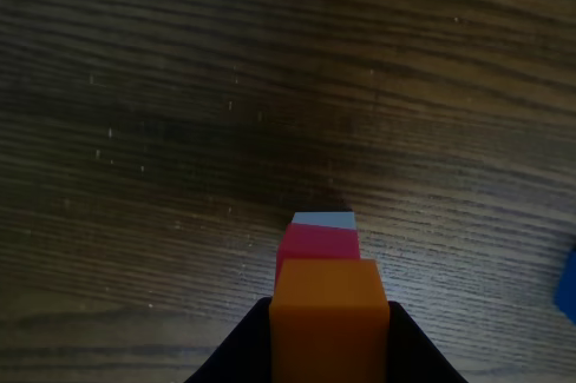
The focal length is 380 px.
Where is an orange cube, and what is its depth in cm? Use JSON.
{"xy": [328, 306], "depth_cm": 8.0}
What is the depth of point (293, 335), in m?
0.081
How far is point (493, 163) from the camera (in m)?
0.162
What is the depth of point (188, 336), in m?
0.181
